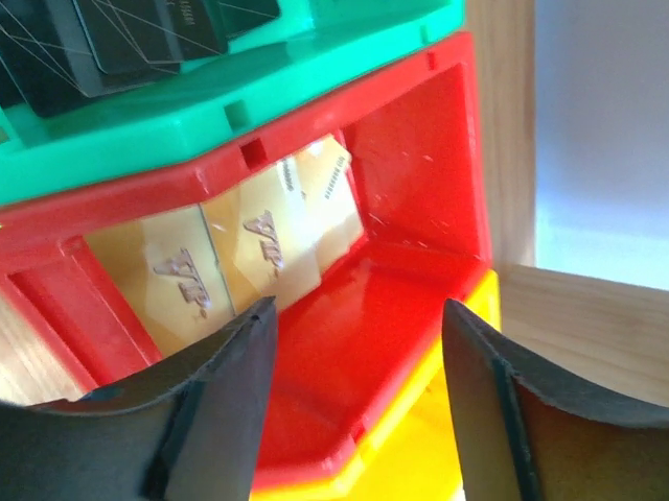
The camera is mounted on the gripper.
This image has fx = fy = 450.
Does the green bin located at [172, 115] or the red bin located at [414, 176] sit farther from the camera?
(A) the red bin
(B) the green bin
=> (A)
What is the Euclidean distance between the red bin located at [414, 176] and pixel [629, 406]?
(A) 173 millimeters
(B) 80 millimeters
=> (A)
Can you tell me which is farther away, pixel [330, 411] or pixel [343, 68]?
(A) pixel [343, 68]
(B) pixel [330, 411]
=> (B)
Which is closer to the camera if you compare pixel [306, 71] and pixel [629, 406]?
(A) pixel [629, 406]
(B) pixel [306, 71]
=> (A)
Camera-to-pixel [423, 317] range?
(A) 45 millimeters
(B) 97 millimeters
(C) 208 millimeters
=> (C)
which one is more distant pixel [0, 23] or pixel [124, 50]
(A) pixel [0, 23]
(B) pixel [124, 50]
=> (B)
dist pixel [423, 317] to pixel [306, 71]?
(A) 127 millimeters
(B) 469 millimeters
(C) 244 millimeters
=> (A)
